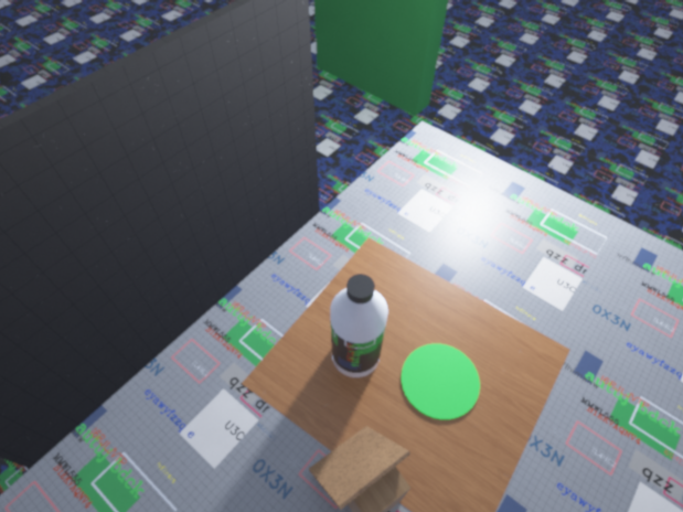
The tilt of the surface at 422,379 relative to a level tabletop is 0°.
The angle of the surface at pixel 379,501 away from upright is 90°.
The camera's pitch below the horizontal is 54°.
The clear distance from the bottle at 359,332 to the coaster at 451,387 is 3.3 cm.
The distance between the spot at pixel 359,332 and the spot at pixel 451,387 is 17.6 cm.
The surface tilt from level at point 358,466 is 57°.
